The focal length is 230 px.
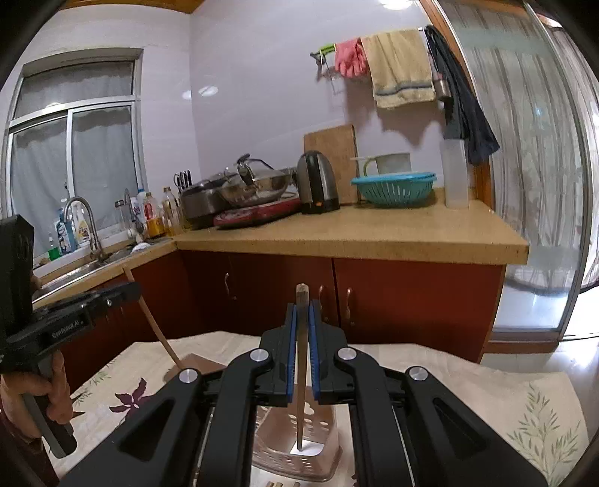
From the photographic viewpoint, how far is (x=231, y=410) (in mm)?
49

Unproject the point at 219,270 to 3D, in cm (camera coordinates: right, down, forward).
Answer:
(-28.9, 6.3, 76.9)

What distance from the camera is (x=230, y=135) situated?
50.15 inches

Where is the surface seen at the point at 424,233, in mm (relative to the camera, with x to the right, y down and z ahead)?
(240, -36, 403)

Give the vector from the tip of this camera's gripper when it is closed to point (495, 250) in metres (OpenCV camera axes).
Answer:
(0.329, -0.040, 0.159)

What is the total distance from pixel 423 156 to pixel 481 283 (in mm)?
643

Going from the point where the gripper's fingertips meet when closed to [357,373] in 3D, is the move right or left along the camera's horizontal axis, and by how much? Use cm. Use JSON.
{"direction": "right", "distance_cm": 1.7}

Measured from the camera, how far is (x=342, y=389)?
6.3 cm

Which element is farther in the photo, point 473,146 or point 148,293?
point 148,293

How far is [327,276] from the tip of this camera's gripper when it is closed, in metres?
0.404

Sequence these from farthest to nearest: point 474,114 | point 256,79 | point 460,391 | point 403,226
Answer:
point 256,79 > point 474,114 > point 403,226 > point 460,391

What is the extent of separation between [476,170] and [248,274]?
2.978 feet

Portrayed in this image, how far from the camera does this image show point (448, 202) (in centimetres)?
60.1

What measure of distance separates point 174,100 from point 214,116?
42.9 cm

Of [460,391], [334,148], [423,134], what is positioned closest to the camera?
[460,391]

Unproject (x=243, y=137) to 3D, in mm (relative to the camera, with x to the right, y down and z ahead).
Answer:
(-347, -687, 1222)

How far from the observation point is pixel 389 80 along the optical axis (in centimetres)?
66.1

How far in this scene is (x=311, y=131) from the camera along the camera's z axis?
99.4cm

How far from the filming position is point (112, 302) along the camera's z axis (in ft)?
0.487

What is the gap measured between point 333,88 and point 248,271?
88.9 cm

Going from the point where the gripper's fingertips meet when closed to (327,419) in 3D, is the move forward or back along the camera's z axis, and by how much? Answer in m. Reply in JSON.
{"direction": "forward", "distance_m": 0.047}

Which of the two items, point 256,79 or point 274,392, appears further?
point 256,79

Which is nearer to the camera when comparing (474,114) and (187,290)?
(474,114)

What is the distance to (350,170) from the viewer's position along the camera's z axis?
90.1 cm

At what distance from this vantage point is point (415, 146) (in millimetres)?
775

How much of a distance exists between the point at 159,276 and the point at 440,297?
971 millimetres

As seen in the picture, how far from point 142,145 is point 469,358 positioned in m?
1.906
